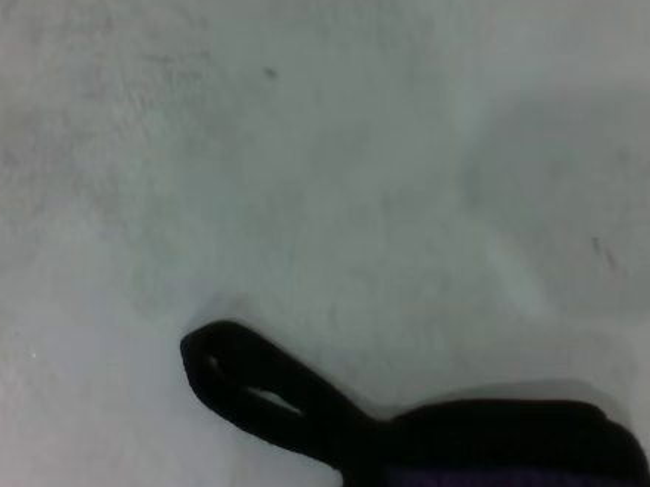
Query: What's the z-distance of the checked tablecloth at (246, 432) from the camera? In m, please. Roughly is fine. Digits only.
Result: checked tablecloth not visible
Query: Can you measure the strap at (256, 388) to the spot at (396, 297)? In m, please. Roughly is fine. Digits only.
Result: 0.04
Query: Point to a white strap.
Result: no white strap in this image
